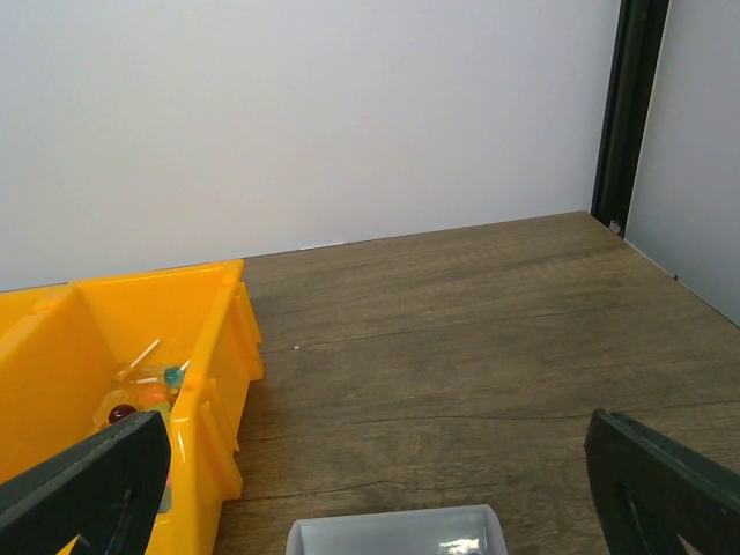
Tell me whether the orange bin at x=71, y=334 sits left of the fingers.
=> Yes.
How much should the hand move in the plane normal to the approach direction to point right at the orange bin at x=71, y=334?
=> 19.3 centimetres left, 8.2 centimetres down.
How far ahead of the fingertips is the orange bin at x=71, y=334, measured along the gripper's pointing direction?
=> 16.8 centimetres.
